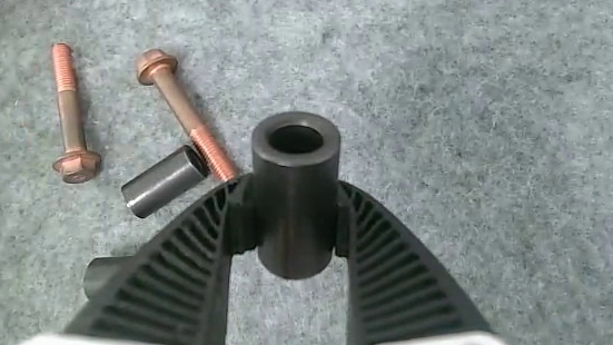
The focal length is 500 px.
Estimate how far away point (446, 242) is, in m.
0.208
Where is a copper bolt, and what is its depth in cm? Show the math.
Pixel: (156, 65)
Opposite edges: (144, 53), (235, 167)
Apparent size = √((235 − 144)² + (167 − 53)²) = 146 px
True size ≈ 7.0 cm
Depth = focal length × true size / apparent size = 500 × 7.0 / 146 = 24.0 cm
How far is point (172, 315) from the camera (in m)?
0.083
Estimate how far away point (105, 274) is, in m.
0.211
